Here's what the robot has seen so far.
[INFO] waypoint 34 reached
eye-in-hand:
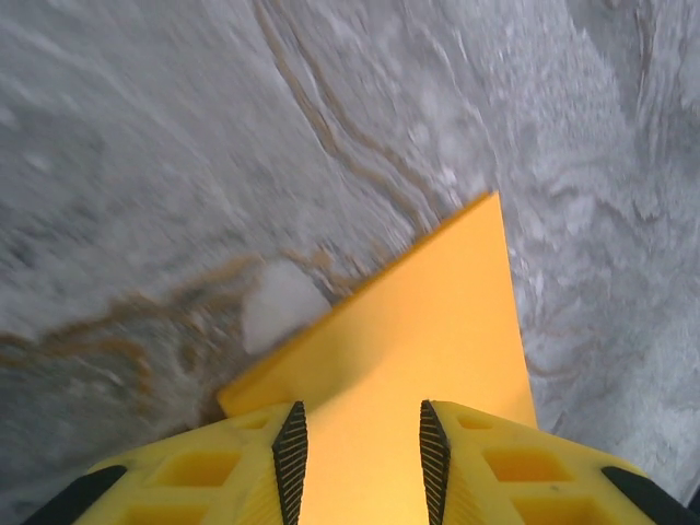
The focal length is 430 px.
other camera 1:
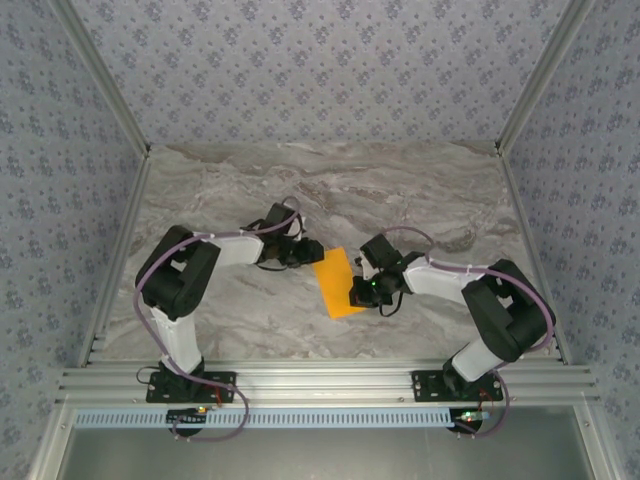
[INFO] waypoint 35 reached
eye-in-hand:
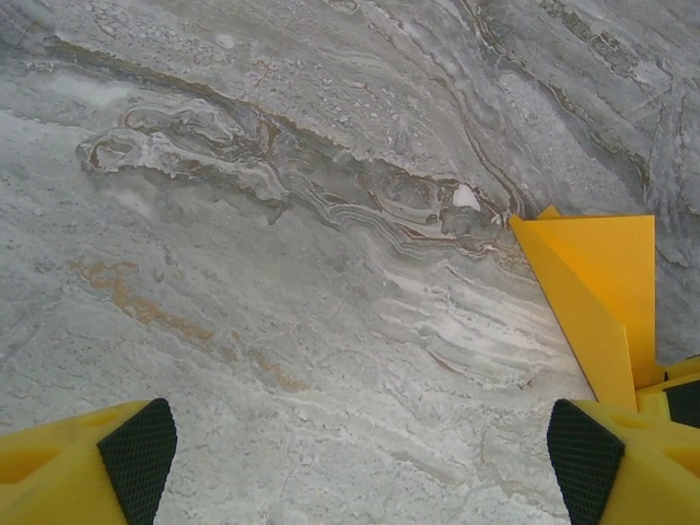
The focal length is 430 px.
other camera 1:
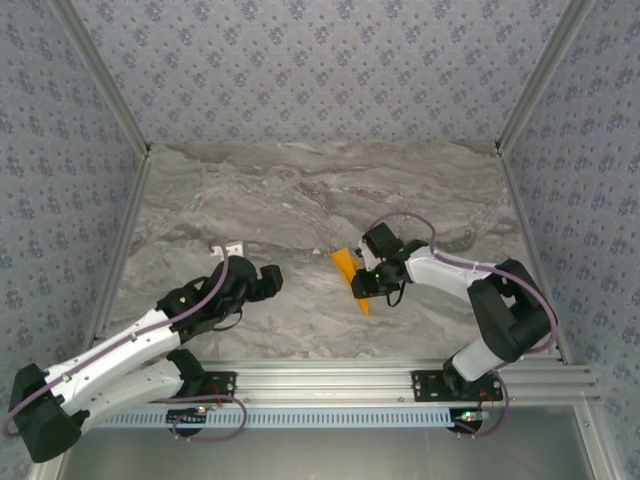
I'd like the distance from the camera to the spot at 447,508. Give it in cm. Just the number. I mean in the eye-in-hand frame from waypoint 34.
7.0

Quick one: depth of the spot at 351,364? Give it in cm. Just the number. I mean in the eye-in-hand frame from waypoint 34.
10.3

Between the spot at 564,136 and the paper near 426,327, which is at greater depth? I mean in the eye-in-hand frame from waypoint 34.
spot at 564,136

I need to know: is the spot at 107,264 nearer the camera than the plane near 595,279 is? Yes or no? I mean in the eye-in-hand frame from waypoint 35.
yes

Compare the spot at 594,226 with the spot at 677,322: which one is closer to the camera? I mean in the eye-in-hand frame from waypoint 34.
spot at 594,226

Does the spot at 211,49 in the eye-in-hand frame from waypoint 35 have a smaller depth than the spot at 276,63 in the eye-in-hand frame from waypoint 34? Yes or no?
no

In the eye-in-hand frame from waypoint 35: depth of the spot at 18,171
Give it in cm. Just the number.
19.7

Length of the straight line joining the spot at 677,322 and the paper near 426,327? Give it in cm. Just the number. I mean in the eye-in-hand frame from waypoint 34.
25.3

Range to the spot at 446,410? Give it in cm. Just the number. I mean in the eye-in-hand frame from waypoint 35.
24.6

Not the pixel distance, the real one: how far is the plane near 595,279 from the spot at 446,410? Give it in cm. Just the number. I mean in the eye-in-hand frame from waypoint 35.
12.4

